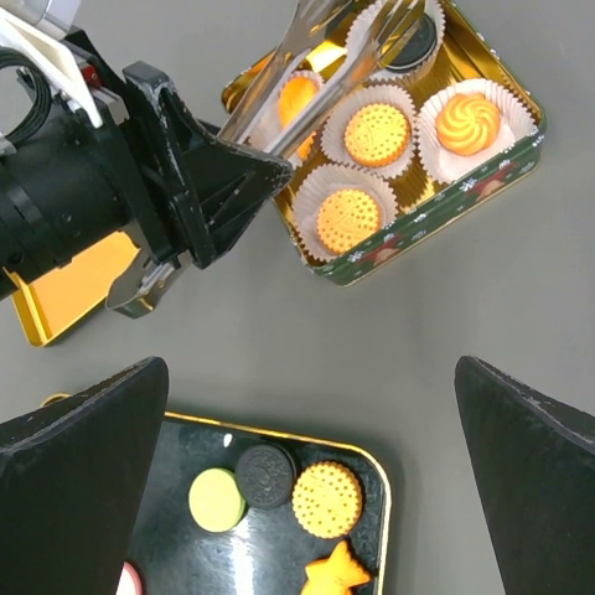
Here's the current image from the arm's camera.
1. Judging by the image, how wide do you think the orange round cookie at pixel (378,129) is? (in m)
Approximately 0.048 meters
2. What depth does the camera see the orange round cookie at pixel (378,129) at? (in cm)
Approximately 35.2 centimeters
